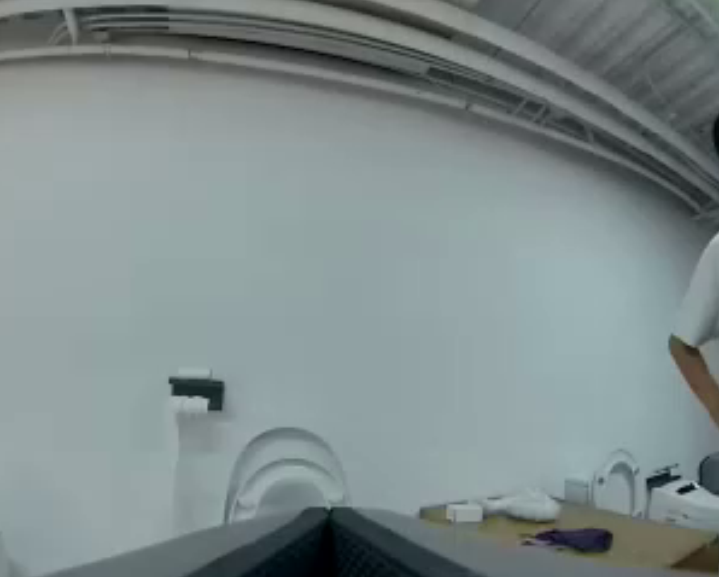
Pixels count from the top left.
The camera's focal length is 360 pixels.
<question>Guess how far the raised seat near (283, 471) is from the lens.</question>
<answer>913 mm.</answer>
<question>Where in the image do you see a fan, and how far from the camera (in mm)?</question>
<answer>I'd need a view that shows the fan, and this one doesn't.</answer>
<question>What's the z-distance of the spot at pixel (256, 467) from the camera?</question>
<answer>894 mm.</answer>
